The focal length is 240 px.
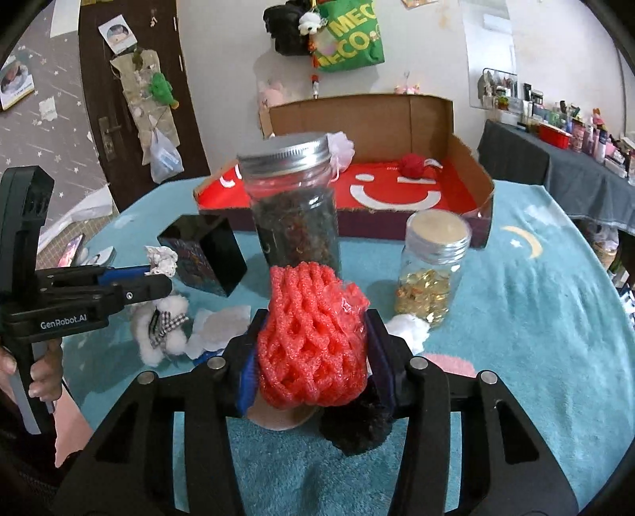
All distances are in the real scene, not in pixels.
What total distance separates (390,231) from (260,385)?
19.9 cm

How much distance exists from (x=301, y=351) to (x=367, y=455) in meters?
0.08

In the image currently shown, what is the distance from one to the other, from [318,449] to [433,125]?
0.47m

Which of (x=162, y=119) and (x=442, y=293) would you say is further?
(x=162, y=119)

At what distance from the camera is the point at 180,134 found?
4.386 feet

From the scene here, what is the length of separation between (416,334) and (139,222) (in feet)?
1.75

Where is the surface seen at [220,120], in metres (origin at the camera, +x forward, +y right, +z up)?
(1.406, -0.643, 0.905)

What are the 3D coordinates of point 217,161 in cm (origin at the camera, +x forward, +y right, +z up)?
(163.2, -72.6, 68.0)

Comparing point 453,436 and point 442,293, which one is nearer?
point 453,436

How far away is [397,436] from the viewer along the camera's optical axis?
0.344 feet

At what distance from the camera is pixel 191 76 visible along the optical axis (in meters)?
1.22

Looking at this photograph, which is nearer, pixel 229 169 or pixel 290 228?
pixel 290 228

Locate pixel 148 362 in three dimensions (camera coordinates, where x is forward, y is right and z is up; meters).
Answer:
(0.146, -0.131, -0.086)

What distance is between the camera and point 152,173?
1165mm

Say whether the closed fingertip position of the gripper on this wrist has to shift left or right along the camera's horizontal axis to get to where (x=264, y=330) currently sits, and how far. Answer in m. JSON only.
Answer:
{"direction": "left", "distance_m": 0.022}

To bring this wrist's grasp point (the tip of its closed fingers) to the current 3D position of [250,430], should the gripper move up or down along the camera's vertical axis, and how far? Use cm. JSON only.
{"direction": "down", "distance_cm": 7.3}

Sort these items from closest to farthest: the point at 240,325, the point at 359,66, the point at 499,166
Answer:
the point at 240,325
the point at 499,166
the point at 359,66

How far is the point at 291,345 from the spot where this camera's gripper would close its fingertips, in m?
0.05

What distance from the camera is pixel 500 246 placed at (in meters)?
0.21

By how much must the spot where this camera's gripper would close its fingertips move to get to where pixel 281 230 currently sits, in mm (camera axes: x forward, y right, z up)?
(17, -21, 50)

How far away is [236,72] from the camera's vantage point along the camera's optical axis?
115.8 cm

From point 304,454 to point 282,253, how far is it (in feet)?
0.42

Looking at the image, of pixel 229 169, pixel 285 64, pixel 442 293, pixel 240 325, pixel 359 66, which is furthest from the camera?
pixel 285 64

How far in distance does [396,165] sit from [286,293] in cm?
40.0

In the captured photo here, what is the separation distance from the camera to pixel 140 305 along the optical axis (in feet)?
0.50

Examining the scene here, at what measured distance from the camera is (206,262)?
193mm

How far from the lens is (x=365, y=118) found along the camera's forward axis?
1.304 ft
